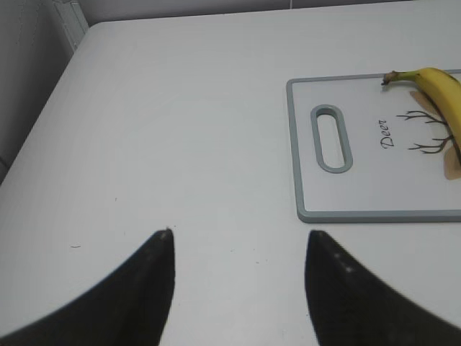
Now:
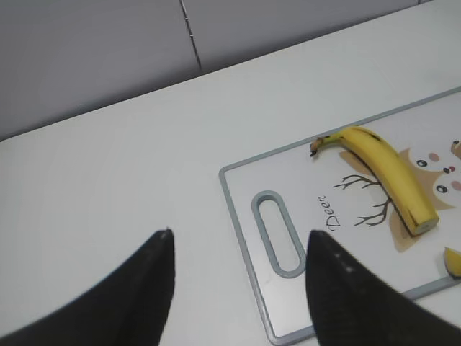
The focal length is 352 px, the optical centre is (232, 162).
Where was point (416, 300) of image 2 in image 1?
[452, 220]
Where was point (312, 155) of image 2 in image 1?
[383, 84]
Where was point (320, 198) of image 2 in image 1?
[380, 121]
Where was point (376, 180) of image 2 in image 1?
[441, 120]
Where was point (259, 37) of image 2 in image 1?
out of view
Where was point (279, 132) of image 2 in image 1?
[355, 65]
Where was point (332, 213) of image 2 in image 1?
[388, 135]
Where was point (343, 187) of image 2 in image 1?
[406, 118]
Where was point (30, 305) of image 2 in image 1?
[93, 139]
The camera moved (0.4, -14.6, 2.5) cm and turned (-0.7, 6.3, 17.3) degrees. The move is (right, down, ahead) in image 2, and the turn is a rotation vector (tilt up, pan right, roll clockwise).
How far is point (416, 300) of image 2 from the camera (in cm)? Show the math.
In image 1: (452, 220)
Lens distortion: small
Corrected for the turn = (452, 220) rotated by (0.7, -6.3, -17.3) degrees = (408, 154)
Disparity in y = 154 - 300 = -146 px
Pixels from centre = 154 - 162 = -8 px
Depth = (focal length * move down - pixels from centre * move ahead) / disparity = (352 * (-14.6) - (-8) * 2.5) / (-146) = (-5139.2 - (-20)) / (-146) = -5119.2 / (-146) = 35.1 cm
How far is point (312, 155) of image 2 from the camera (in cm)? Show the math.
In image 1: (383, 84)
Lens distortion: small
Corrected for the turn = (383, 84) rotated by (0.7, -6.3, -17.3) degrees = (311, 48)
Disparity in y = 48 - 155 = -107 px
Pixels from centre = 48 - 162 = -114 px
Depth = (focal length * move down - pixels from centre * move ahead) / disparity = (352 * (-14.6) - (-114) * 2.5) / (-107) = (-5139.2 - (-285)) / (-107) = -4854.2 / (-107) = 45.4 cm
